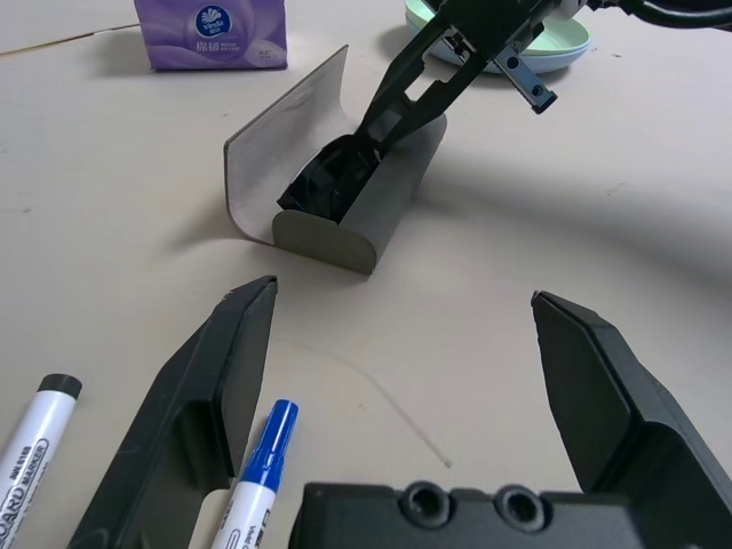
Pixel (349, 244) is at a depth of 8.7 in.
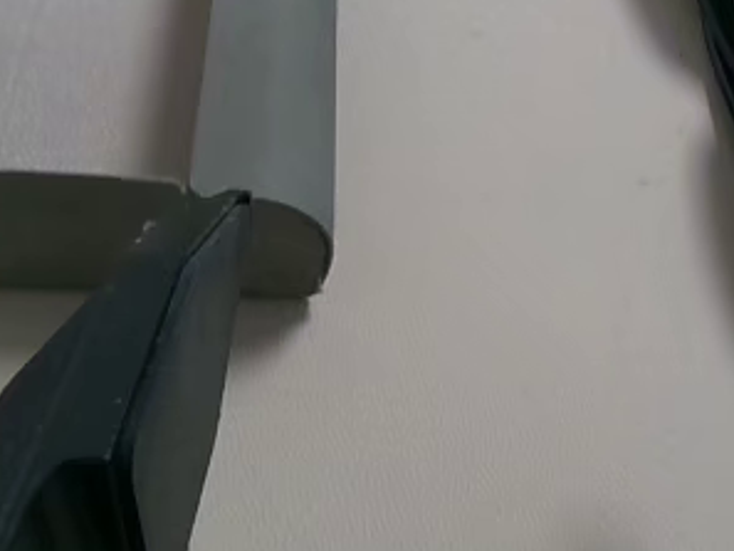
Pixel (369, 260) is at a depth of 7.0 in.
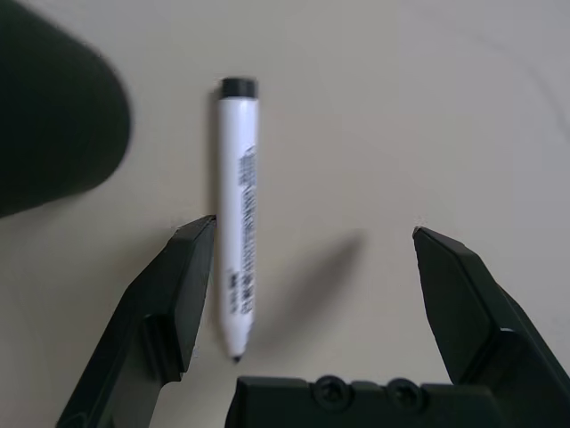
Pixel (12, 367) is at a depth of 6.1 in.
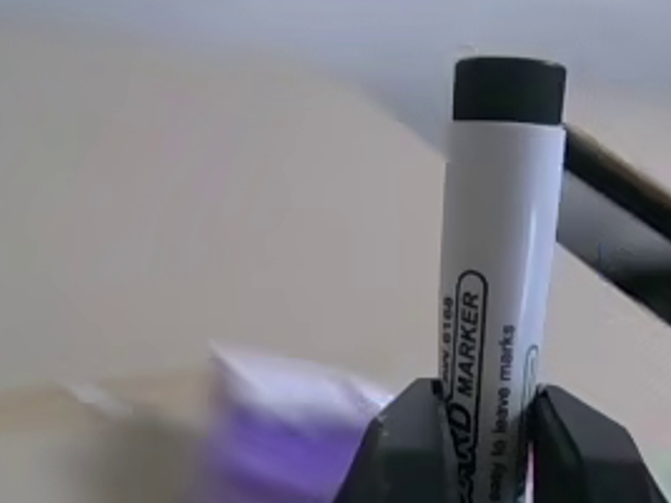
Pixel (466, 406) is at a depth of 4.9 in.
